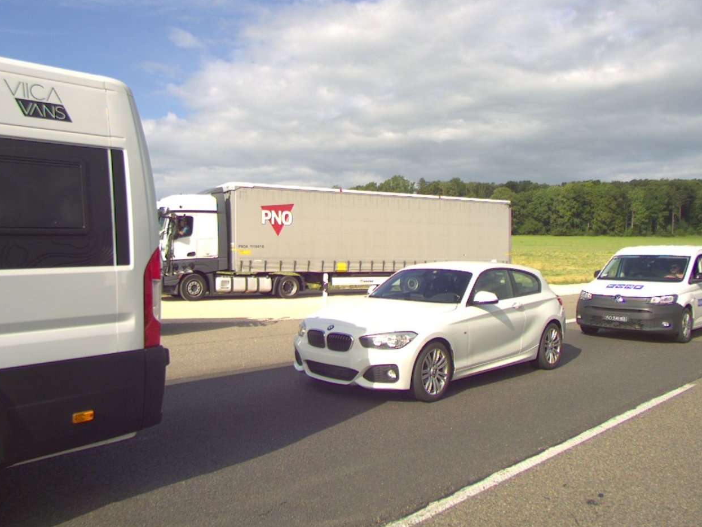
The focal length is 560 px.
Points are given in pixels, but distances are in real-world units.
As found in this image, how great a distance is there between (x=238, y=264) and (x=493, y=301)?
14330mm

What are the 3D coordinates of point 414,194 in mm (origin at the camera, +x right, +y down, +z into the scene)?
(2578, -2788, 23796)

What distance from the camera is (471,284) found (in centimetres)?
676

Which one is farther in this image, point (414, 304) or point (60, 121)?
point (414, 304)

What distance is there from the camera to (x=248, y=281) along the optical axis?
19.9 meters

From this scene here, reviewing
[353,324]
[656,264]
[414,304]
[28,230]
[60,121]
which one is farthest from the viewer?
[656,264]

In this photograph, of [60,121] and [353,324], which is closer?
[60,121]

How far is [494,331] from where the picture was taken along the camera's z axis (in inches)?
266

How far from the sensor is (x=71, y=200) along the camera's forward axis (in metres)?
2.97

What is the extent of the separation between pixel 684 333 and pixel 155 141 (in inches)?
406

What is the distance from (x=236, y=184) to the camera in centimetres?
1968

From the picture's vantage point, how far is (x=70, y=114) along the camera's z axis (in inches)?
115

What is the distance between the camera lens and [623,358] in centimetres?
869

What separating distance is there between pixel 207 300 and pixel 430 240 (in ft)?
32.9

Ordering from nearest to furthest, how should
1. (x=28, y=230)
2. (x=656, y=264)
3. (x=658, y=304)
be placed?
(x=28, y=230)
(x=658, y=304)
(x=656, y=264)

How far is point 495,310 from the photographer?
676cm

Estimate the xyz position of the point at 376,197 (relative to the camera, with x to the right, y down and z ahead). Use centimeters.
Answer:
(97, -256, 2283)

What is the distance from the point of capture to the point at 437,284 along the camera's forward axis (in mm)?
8162

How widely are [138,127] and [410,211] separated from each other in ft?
68.2

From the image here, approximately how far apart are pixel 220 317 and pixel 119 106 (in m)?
11.0

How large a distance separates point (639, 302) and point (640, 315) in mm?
228

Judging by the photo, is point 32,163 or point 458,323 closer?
point 32,163

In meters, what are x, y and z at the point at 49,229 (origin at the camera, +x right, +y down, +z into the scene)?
(-1.62, -0.17, 2.86)
